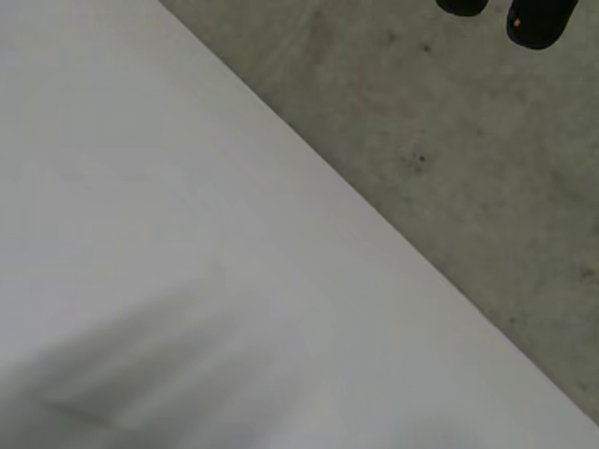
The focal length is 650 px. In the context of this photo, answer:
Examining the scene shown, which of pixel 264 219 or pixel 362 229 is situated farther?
pixel 362 229

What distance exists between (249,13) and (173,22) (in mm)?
94

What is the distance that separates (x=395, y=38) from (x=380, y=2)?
0.141ft

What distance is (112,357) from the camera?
309 millimetres

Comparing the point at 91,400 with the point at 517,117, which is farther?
the point at 517,117

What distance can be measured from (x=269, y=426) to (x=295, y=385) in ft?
0.15

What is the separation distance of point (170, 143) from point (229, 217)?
3.25 inches

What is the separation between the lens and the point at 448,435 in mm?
466

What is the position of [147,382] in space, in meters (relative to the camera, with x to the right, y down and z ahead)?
(-0.073, 0.076, 0.312)

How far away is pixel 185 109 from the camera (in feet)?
1.92

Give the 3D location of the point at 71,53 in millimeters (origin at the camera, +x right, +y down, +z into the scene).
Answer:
(-187, -140, 515)

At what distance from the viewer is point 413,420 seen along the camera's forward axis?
0.45 meters

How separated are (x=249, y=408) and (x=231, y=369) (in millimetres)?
25

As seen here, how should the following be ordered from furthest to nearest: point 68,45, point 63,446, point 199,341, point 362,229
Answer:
point 362,229
point 68,45
point 199,341
point 63,446

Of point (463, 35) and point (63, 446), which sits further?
point (463, 35)

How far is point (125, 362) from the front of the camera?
31.1cm

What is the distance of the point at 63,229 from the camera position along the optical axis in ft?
1.15

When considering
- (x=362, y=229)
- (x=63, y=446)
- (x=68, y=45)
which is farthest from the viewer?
(x=362, y=229)

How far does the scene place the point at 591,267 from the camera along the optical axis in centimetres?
66.7

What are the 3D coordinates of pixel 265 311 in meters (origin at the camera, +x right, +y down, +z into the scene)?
(-0.022, 0.056, 0.425)

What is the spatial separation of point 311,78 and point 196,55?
135 mm

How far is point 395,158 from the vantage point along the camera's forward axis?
2.374 feet

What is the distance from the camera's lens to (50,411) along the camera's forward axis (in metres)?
0.27
